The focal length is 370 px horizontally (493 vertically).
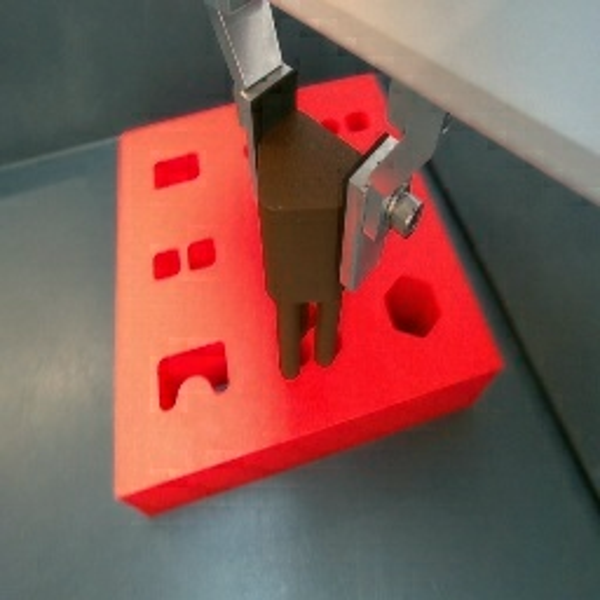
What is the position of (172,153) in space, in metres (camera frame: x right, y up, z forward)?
(-0.100, 0.090, 0.300)

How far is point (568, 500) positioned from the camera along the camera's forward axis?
23.2cm

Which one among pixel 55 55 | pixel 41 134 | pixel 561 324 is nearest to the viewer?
pixel 561 324

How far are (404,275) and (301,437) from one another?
0.11 meters

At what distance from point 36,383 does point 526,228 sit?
38.3 cm

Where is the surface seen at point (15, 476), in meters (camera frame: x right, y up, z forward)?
(-0.191, -0.091, 0.249)

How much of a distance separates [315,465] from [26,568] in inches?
7.34

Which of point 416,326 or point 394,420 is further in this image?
point 416,326

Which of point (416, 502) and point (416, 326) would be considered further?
point (416, 326)

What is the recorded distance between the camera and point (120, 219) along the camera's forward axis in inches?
10.77

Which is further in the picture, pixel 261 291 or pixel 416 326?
pixel 416 326

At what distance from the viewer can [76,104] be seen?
0.36 m

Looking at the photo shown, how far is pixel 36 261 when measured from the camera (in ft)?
1.06

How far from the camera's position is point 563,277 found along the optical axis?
0.25 metres

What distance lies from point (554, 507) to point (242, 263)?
235mm

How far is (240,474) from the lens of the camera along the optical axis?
0.735ft

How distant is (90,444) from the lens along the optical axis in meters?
0.26

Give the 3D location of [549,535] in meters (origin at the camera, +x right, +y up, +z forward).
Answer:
(0.159, -0.110, 0.225)

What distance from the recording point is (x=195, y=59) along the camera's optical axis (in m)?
0.37

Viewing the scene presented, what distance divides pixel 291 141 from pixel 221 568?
0.629 feet

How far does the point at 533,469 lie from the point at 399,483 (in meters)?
0.09

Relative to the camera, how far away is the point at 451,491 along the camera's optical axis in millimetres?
237

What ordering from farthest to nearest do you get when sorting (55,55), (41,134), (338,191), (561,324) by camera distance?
(41,134) > (55,55) > (561,324) > (338,191)
